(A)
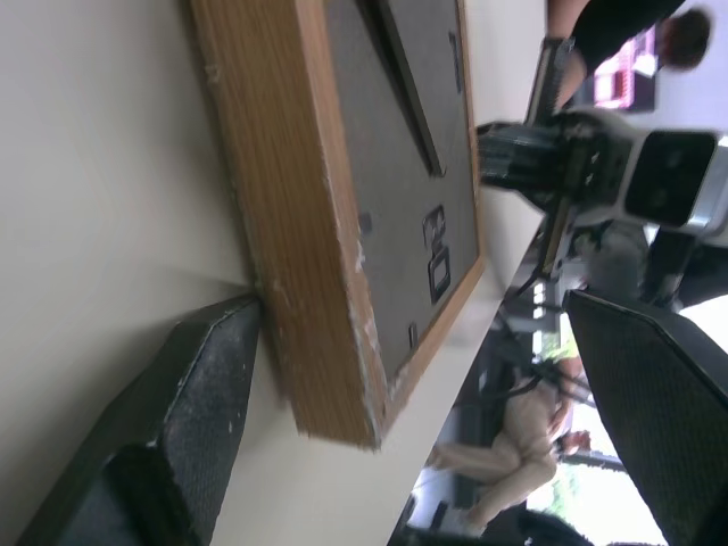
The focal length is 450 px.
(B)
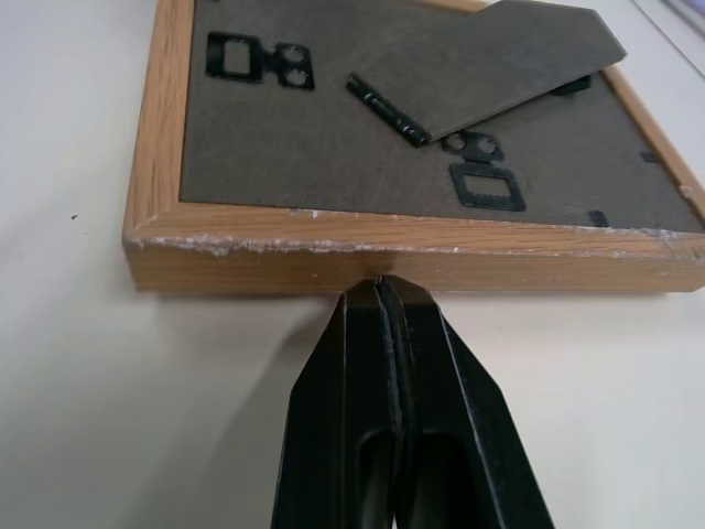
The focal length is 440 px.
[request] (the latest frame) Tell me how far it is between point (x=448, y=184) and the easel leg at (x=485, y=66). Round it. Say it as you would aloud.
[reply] Six centimetres
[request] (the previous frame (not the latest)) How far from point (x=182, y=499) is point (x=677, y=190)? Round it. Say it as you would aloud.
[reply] Twenty-three centimetres
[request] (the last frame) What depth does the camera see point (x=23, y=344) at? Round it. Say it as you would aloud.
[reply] Nine centimetres
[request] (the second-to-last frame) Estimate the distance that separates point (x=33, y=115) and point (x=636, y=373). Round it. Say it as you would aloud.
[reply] Ten centimetres
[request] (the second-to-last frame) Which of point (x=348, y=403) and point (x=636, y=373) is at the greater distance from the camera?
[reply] Point (x=348, y=403)
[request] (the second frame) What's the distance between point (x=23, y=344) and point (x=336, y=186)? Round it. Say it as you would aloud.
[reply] Seven centimetres
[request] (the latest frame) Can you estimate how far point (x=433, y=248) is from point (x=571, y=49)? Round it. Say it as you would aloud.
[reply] Thirteen centimetres
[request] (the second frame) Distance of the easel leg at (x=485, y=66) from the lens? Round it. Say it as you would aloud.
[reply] Fourteen centimetres
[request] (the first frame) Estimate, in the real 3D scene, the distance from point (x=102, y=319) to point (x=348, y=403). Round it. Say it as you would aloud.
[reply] Five centimetres
